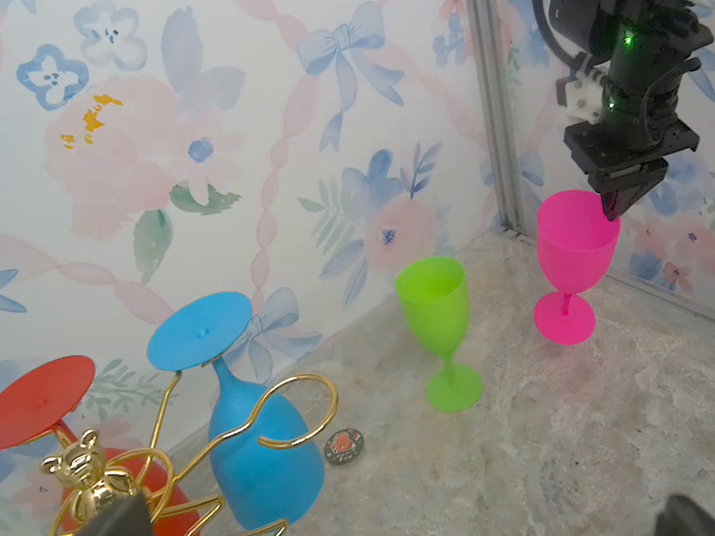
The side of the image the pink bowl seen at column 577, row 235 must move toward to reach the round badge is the left.
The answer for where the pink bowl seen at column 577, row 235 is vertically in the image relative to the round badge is up.
